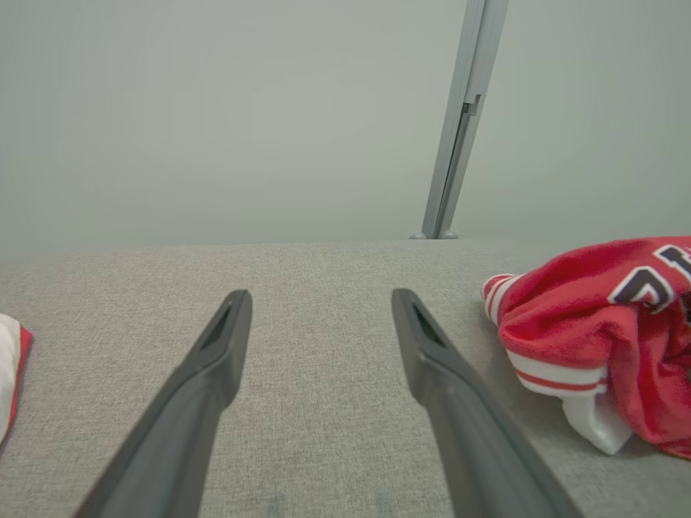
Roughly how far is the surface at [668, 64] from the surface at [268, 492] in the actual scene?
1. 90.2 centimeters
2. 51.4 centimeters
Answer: 1
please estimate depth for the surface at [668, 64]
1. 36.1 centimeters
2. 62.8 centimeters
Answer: 2
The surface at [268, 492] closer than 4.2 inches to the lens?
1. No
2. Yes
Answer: 1
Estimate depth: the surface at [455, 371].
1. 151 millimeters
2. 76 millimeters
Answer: 2
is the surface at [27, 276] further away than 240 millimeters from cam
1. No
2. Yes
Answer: 2
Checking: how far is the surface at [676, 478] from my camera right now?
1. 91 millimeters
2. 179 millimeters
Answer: 2
